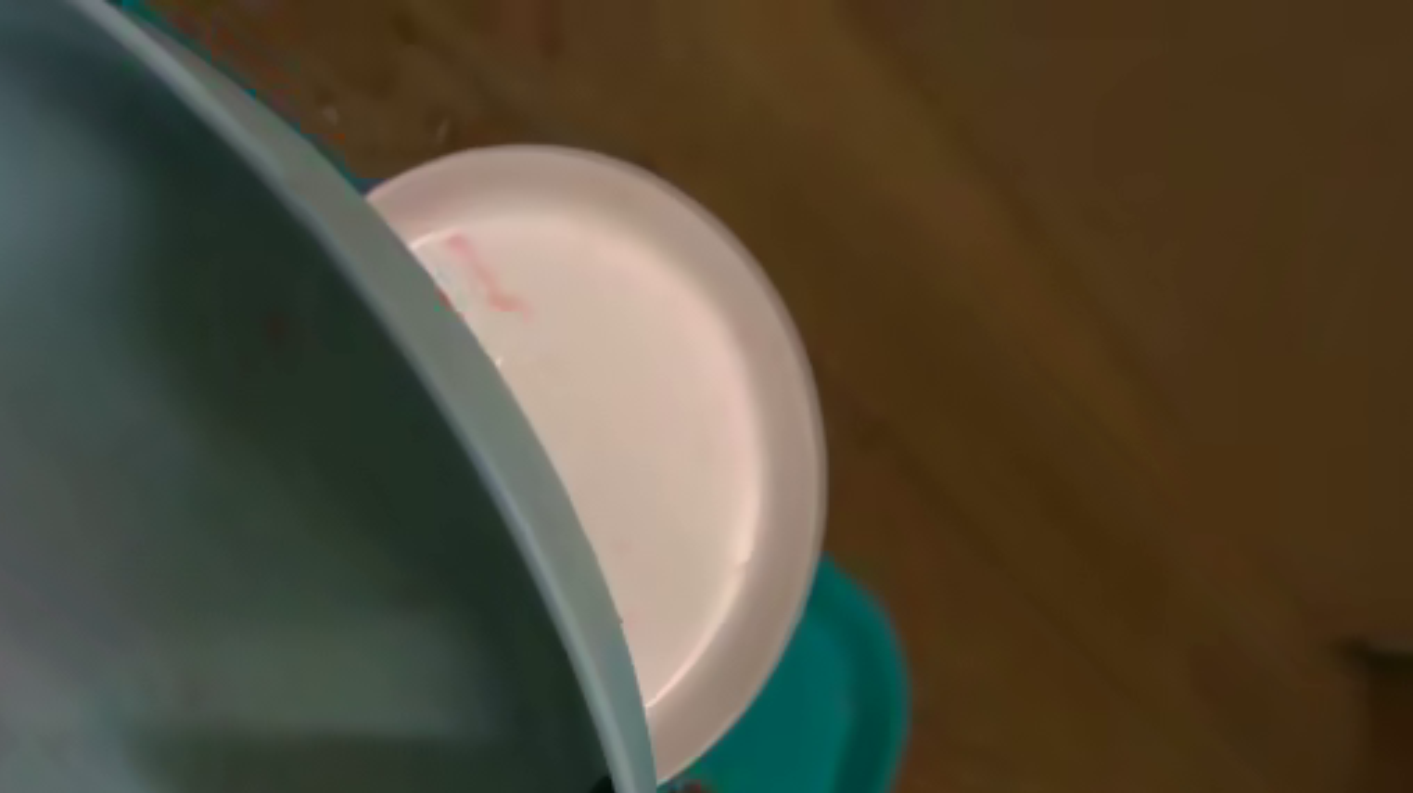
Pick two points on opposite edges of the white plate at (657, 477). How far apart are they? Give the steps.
Physical size ≈ 16.4 cm
Edge pixels: (521, 144), (780, 659)
Size in the image = √((780 − 521)² + (659 − 144)²) = 576 px
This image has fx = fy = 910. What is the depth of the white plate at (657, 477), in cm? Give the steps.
Distance = focal length × physical size / size in the image = 910 × 16.4 / 576 = 25.9 cm
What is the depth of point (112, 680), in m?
0.133
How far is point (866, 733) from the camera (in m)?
0.361
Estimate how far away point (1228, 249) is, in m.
0.442
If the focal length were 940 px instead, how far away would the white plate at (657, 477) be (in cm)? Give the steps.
Distance = focal length × physical size / size in the image = 940 × 16.4 / 576 = 26.8 cm
